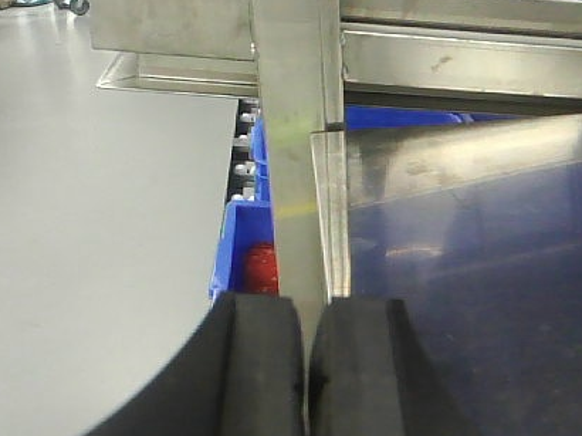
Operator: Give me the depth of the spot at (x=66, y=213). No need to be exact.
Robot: The spot at (x=66, y=213) sits 189 centimetres from the camera.
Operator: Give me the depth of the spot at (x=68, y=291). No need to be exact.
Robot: The spot at (x=68, y=291) sits 157 centimetres from the camera.
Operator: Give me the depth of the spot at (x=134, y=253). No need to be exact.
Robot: The spot at (x=134, y=253) sits 170 centimetres from the camera.
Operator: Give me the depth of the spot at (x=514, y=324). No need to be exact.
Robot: The spot at (x=514, y=324) sits 31 centimetres from the camera.
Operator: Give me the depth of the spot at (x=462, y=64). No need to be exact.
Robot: The spot at (x=462, y=64) sits 53 centimetres from the camera.
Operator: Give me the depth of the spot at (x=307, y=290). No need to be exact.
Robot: The spot at (x=307, y=290) sits 55 centimetres from the camera.
